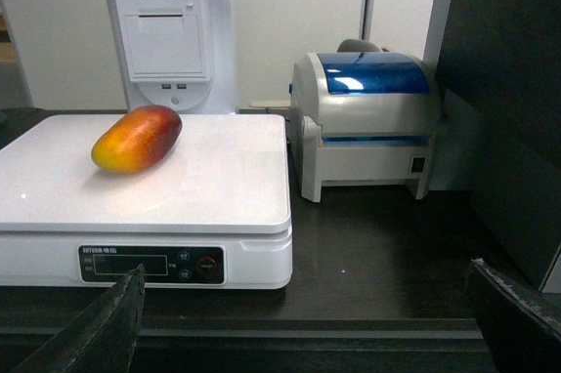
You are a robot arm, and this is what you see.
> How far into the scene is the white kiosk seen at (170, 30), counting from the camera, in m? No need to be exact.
0.57 meters from the camera.
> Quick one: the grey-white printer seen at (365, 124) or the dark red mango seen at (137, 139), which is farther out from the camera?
The farther one is the grey-white printer.
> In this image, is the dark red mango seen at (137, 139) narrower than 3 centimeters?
Nope.
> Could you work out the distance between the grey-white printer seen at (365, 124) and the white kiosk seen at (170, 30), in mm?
Around 311 millimeters, point to point.
